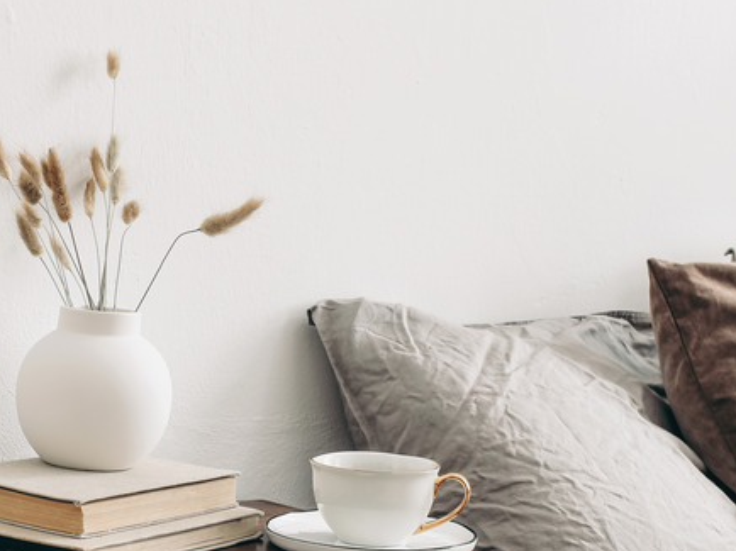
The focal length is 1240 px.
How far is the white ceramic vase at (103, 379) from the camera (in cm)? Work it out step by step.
Opposite edges: (93, 310), (93, 472)
Real span ≈ 14.2 cm
Span in pixels = 472 - 310 = 162 px
Distance = focal length * real span / span in pixels = 1240 * 14.2 / 162 = 108.7 cm
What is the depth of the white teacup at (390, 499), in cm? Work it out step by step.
Opposite edges: (313, 496), (471, 496)
Real span ≈ 13.3 cm
Span in pixels = 471 - 313 = 158 px
Distance = focal length * real span / span in pixels = 1240 * 13.3 / 158 = 104.4 cm
